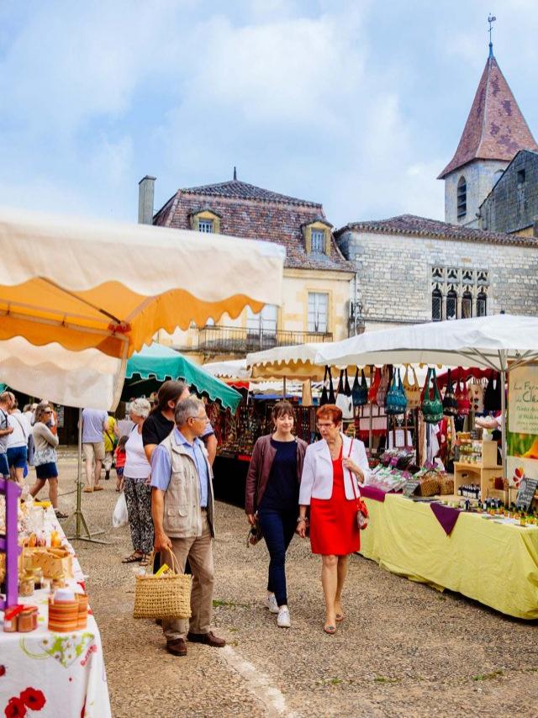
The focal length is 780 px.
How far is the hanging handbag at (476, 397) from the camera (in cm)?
876.6
